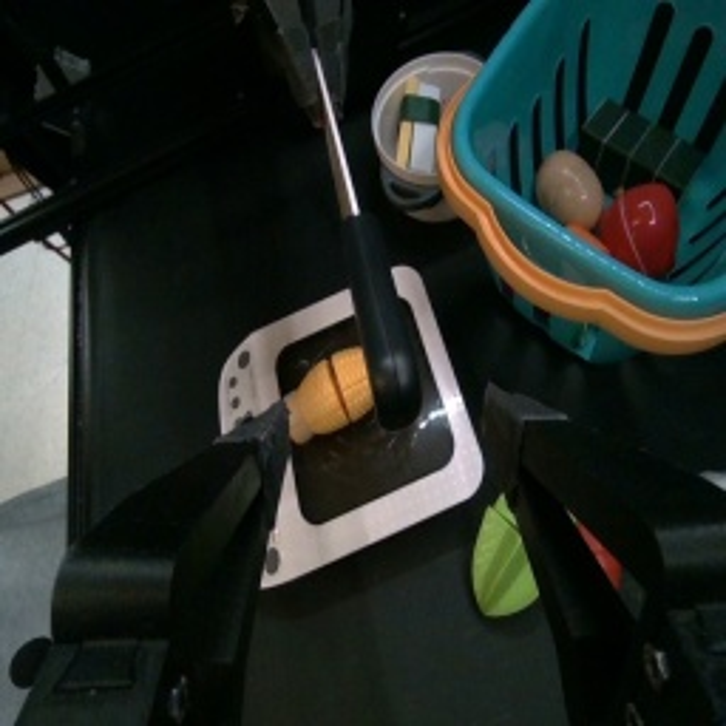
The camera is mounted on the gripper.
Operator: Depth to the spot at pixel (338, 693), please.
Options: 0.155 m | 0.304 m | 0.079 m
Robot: 0.304 m
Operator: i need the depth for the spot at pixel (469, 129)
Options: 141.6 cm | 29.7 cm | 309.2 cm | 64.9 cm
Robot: 29.7 cm
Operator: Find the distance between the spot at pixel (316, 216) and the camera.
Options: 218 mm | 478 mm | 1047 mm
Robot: 478 mm
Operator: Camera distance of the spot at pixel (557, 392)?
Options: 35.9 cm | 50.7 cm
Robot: 35.9 cm
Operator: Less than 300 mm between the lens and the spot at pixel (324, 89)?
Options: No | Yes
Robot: Yes
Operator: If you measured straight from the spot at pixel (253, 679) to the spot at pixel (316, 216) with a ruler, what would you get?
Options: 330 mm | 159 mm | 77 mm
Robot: 330 mm
